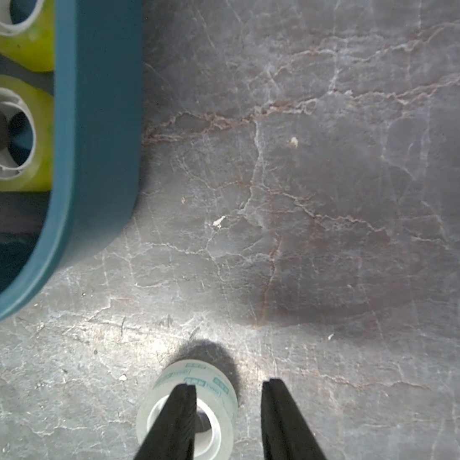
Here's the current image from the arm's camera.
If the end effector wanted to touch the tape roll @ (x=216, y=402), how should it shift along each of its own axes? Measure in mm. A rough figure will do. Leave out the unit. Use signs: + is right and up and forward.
[-6, -27, 21]
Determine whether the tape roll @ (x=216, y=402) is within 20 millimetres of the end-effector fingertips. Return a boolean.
False
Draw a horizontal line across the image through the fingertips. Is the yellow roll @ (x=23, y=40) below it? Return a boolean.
False
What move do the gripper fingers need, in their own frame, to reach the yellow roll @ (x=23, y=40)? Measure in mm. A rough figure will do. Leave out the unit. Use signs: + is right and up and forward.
[-87, 106, 77]
